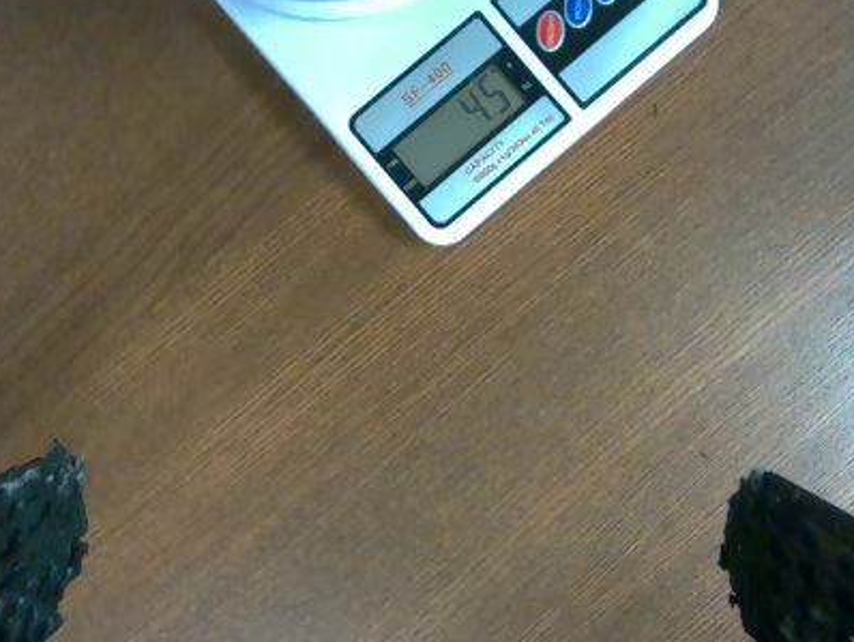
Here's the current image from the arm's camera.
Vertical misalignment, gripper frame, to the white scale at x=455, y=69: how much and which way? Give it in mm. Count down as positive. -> -19
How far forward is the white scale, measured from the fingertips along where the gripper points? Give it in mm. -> 203
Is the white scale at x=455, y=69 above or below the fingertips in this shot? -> above
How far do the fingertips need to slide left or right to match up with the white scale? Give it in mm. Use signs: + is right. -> 15
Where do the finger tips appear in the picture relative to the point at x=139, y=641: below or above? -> above
